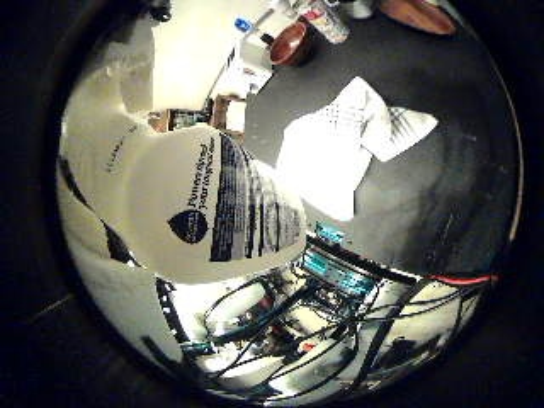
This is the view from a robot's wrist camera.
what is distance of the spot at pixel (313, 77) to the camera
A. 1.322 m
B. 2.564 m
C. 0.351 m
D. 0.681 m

C

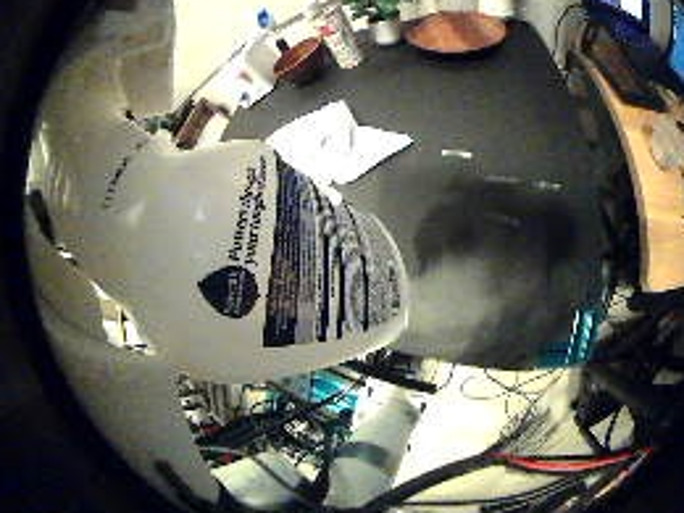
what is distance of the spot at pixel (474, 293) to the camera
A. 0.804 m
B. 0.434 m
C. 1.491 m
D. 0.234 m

D

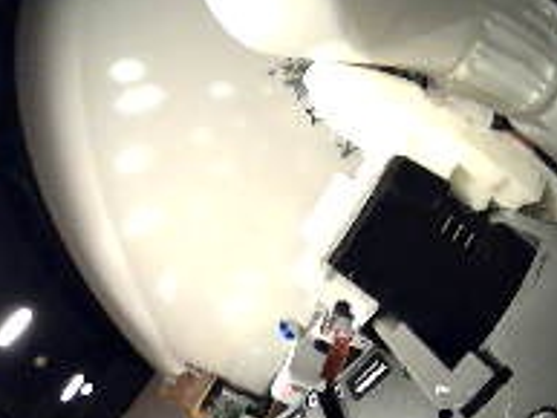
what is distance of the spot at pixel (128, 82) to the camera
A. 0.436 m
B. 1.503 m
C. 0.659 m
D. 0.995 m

C

